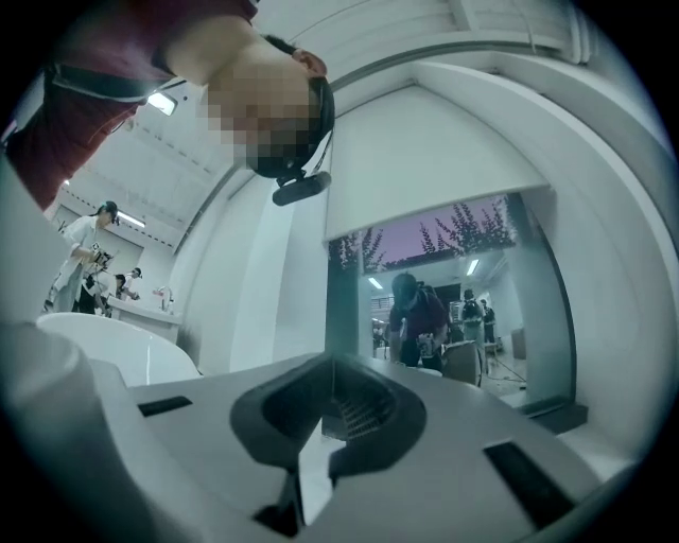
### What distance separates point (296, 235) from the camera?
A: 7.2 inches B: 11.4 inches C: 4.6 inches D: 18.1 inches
D

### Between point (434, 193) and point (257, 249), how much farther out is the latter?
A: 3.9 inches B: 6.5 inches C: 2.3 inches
A

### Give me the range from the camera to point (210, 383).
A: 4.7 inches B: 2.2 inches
B

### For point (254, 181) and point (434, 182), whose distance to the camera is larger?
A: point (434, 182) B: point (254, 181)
B

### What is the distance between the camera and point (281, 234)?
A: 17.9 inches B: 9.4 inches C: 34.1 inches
A

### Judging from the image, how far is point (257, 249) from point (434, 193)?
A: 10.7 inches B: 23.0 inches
B

